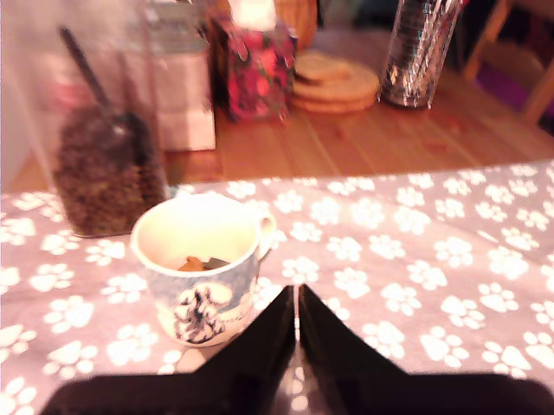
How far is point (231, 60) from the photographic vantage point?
518mm

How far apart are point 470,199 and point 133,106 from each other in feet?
1.19

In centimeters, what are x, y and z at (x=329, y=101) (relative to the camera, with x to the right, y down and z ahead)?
(7.7, -17.0, 60.8)

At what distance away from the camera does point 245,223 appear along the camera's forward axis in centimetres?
28.0

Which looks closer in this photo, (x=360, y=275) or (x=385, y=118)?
(x=360, y=275)

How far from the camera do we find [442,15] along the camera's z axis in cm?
55.3

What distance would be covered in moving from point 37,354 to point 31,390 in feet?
0.09

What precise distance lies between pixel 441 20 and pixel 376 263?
1.331 ft

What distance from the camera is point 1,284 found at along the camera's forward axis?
0.31 m

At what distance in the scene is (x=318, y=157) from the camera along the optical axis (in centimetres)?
50.5

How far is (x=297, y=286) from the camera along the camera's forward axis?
1.066ft

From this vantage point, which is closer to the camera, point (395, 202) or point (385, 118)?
point (395, 202)

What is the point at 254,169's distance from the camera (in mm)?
473

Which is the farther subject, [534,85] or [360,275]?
[534,85]

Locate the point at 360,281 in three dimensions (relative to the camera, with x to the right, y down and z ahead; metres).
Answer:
(0.069, 0.060, 0.333)

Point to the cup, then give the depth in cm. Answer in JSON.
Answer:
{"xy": [201, 299], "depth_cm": 24.1}

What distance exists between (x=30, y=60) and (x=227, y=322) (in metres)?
0.22

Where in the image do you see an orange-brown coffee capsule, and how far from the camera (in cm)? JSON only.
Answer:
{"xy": [191, 264], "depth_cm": 29.6}

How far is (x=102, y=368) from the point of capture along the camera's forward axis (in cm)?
26.0

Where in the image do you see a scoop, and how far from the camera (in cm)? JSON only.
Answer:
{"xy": [126, 138], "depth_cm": 31.4}
